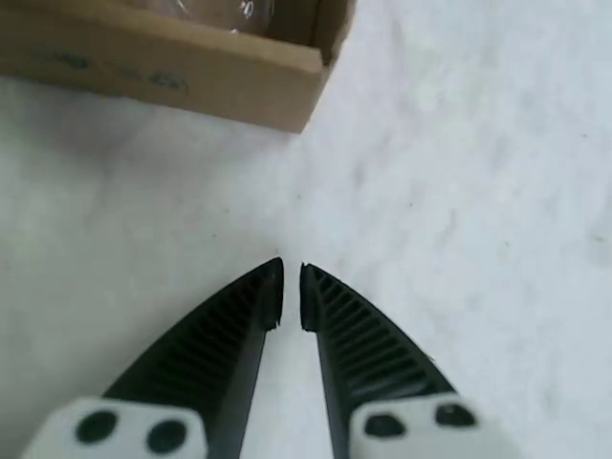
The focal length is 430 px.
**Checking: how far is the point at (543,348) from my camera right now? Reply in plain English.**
From where the picture was taken, the point at (543,348) is about 16.5cm away.

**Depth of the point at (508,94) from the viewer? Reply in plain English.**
The distance from the camera to the point at (508,94) comes out to 17.3cm.

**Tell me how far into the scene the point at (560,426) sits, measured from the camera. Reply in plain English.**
The point at (560,426) is at a depth of 16.4cm.

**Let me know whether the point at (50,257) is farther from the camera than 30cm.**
no

